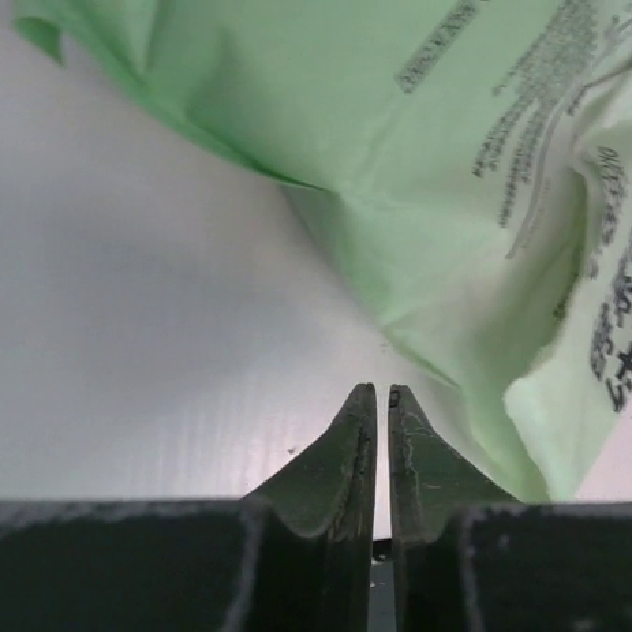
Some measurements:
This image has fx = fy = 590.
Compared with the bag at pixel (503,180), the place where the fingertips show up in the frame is lower.
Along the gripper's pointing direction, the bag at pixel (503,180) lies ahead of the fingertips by 0.054 metres.
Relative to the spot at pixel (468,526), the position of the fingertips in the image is higher.
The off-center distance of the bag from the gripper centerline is 0.034 metres right.
